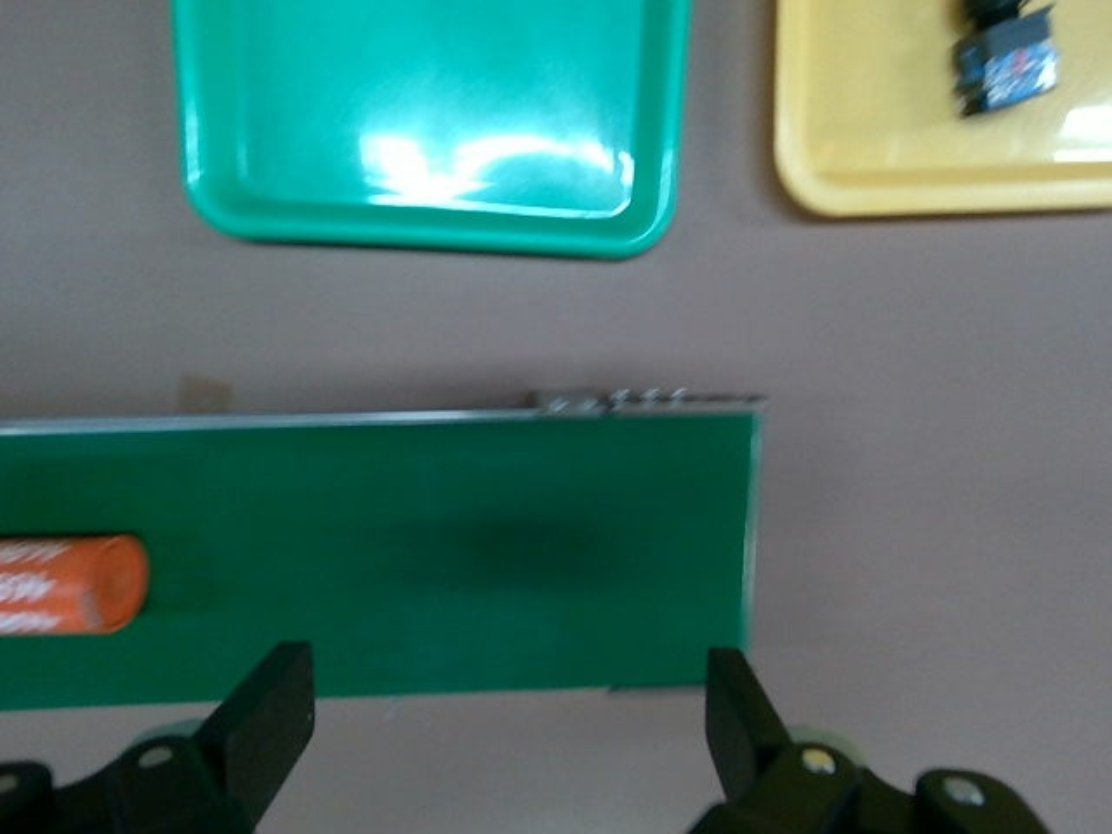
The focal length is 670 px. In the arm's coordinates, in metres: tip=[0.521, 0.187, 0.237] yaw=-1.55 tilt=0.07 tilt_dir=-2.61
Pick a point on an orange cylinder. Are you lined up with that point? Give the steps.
Orange cylinder: pixel (63, 586)
Where the gripper would land: (522, 478)
Error right in the image: about -0.206 m
Error up in the image: about -0.036 m
Image right, in the arm's axes = (cos(yaw), sin(yaw)) = (cos(-1.55), sin(-1.55)) = (0.021, -1.000)
Image up, in the arm's axes = (-sin(yaw), cos(yaw)) = (1.000, 0.021)
Move = error right * image right + error up * image up = -0.206 * (0.021, -1.000) + (-0.036) * (1.000, 0.021) = (-0.040, 0.205) m
Goal = tip + move = (0.521, 0.187) + (-0.040, 0.205) = (0.481, 0.392) m
Length of the move = sqrt((-0.040)^2 + 0.205^2) = 0.209 m
Lined up (within 0.02 m)? 0.209 >= 0.02, so no
